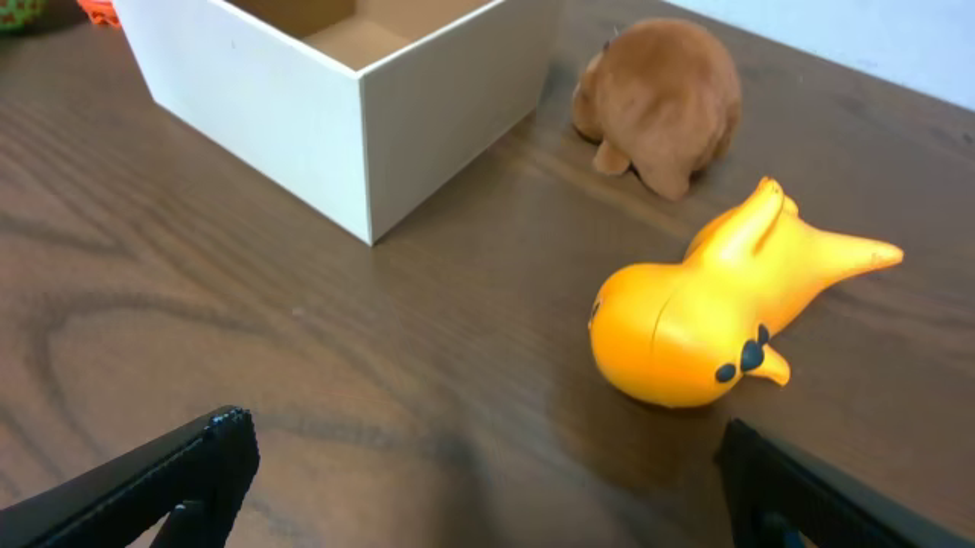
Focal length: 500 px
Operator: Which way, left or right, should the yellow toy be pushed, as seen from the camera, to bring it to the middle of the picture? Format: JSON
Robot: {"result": "left"}
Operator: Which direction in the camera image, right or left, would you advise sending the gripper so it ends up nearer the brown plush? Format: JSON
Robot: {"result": "right"}
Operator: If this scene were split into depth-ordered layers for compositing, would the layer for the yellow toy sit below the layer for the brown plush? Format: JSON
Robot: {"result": "no"}
